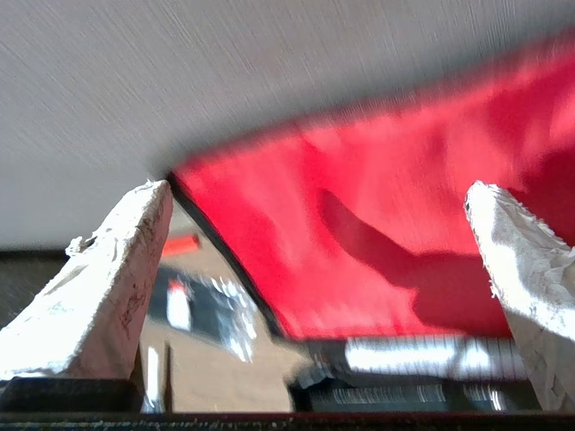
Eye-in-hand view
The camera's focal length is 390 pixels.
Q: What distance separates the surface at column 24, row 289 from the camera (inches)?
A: about 17 inches
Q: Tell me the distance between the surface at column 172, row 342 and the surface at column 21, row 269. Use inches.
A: about 9 inches
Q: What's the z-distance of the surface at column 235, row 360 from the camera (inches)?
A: about 20 inches
